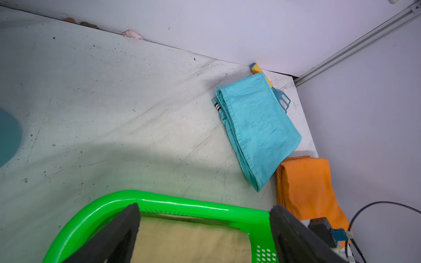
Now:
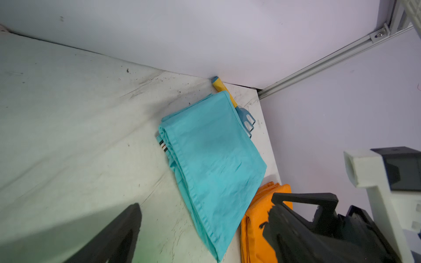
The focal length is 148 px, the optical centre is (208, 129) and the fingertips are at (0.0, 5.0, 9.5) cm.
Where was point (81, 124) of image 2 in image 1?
[173, 87]
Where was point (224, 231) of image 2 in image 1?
[262, 170]
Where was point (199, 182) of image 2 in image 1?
[243, 131]
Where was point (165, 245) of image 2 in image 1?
[220, 169]
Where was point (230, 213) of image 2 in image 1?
[267, 159]
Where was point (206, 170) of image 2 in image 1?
[248, 124]
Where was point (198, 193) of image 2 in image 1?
[242, 138]
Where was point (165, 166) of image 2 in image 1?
[218, 120]
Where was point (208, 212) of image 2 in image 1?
[249, 153]
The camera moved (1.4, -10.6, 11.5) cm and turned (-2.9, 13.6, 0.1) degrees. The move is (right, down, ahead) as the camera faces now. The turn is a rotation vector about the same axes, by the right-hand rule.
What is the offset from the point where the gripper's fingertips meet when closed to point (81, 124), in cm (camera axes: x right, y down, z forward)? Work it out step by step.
In image 1: (173, 87)
Lens distortion: small
Corrected for the turn = (173, 87) rotated by (2.9, -13.6, -0.1) degrees = (132, 75)
Parallax in x = 132 - 81 = 51 px
Pixels from centre = 132 - 208 = -76 px
Depth = (focal length * move right - pixels from centre * move ahead) / parallax = (148 * 1.4 - (-76) * 11.5) / 51 = (207.2 - (-874)) / 51 = 1081.2 / 51 = 21.2 cm
Right of the camera: about -18.4 cm
Down from the camera: about -0.7 cm
From the fingertips = (right, down, depth) - fingertips = (-18.4, -0.7, 21.2) - (0.0, 5.0, 9.5) = (-18.4, -5.7, 11.7) cm
Would the fingertips close on that exact spot? no
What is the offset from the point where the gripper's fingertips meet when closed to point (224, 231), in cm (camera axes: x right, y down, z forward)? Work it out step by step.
In image 1: (262, 170)
Lens distortion: small
Corrected for the turn = (262, 170) rotated by (2.9, -13.6, -0.1) degrees = (224, 160)
Parallax in y = 160 - 231 = -71 px
Pixels from centre = 160 - 129 = 31 px
Depth = (focal length * move down - pixels from centre * move ahead) / parallax = (148 * (-10.6) - 31 * 11.5) / (-71) = (-1568.8 - 356.5) / (-71) = -1925.3 / (-71) = 27.1 cm
Right of the camera: about 3.0 cm
Down from the camera: about 17.6 cm
From the fingertips = (right, down, depth) - fingertips = (3.0, 17.6, 27.1) - (0.0, 5.0, 9.5) = (3.0, 12.6, 17.6) cm
Would the fingertips close on that exact spot? no
